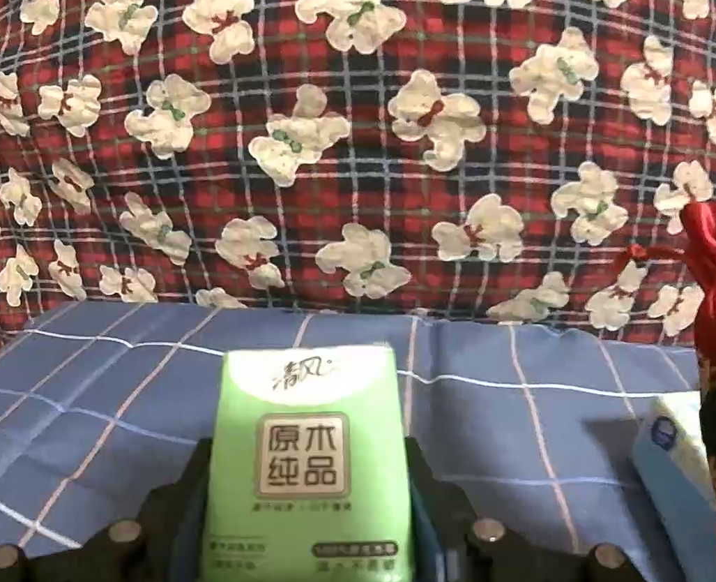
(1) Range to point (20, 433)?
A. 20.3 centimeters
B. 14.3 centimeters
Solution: A. 20.3 centimeters
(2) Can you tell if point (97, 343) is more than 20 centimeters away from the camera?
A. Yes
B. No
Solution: A. Yes
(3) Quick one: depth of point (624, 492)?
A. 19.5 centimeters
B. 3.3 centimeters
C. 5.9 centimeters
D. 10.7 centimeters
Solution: A. 19.5 centimeters
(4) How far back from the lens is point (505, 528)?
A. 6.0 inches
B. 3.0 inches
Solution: B. 3.0 inches
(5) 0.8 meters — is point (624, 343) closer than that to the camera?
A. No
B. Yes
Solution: B. Yes
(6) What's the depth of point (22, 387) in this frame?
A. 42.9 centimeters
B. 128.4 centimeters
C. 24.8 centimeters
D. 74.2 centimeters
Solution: C. 24.8 centimeters
